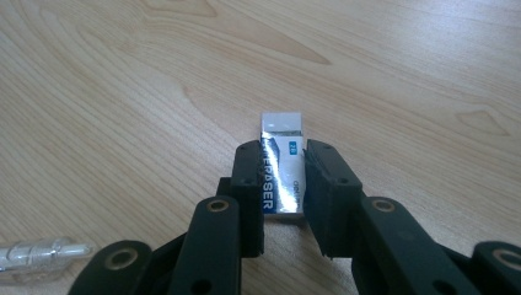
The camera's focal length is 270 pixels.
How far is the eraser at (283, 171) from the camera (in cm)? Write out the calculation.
Actual size: about 3.7 cm
Endpoints: (281, 114), (285, 216)
Size in the image = sqrt((285 - 281)^2 + (216 - 114)^2) = 102 px
Depth = focal length * actual size / size in the image = 270 * 3.7 / 102 = 9.8 cm
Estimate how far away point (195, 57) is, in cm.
14.3
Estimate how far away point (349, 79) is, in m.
0.132
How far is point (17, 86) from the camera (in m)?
0.141
